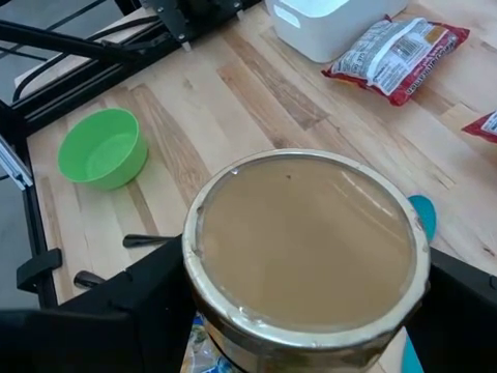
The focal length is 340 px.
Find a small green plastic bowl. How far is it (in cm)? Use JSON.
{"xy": [103, 151], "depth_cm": 49.0}
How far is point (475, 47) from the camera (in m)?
0.44
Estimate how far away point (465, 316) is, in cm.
6.8
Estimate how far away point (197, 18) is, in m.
0.57
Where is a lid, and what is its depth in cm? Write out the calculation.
Location: (304, 244)
Opposite edges: (183, 239), (428, 257)
Size in pixels = √((428 - 183)² + (257 - 239)²) = 246 px
Real size ≈ 5.9 cm
Distance from the camera = focal length × real size / size in pixels = 340 × 5.9 / 246 = 8.2 cm
